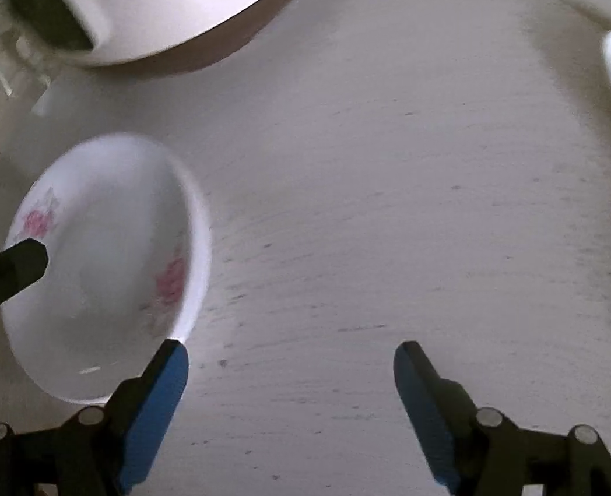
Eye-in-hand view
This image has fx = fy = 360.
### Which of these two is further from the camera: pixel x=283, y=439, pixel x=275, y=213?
pixel x=275, y=213

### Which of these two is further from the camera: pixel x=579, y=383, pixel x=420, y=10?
pixel x=420, y=10

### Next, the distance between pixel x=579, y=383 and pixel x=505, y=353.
approximately 5.5 cm

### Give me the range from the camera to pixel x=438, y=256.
approximately 17.2 cm

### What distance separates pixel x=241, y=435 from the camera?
approximately 15.4 cm

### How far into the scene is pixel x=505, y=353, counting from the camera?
approximately 15.4 cm

